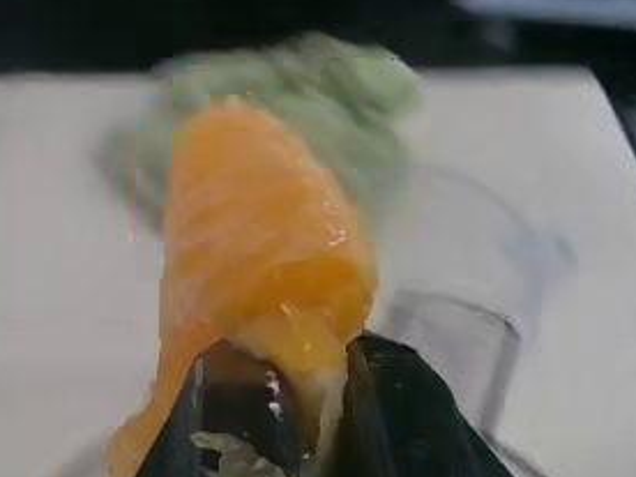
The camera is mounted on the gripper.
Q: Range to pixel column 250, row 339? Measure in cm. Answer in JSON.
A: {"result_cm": 8.5}
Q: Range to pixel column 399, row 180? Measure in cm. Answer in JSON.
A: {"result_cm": 51.7}
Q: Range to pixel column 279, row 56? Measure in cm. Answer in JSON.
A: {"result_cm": 53.4}
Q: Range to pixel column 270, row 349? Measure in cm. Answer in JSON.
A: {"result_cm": 8.4}
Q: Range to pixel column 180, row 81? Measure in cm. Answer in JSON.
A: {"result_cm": 52.2}
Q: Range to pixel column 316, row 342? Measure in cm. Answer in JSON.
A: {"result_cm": 8.6}
